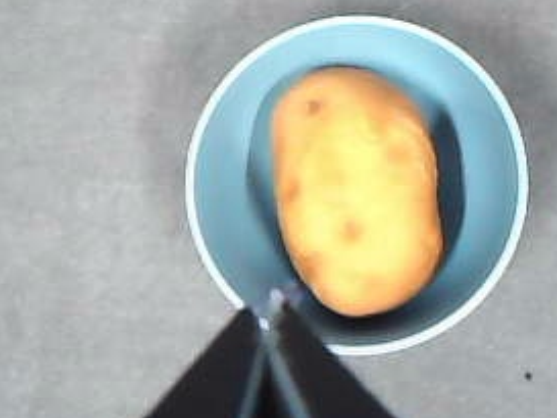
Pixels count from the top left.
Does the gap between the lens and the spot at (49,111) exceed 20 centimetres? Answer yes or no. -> Yes.
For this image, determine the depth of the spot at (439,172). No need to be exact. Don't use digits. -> Thirty-seven centimetres.
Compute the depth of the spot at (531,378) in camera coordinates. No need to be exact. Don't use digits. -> Thirty-six centimetres.
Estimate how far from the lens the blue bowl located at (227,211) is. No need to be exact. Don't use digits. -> Thirty-five centimetres.
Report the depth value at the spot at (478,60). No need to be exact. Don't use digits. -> Thirty-eight centimetres.
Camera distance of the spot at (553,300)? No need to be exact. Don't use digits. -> Thirty-six centimetres.
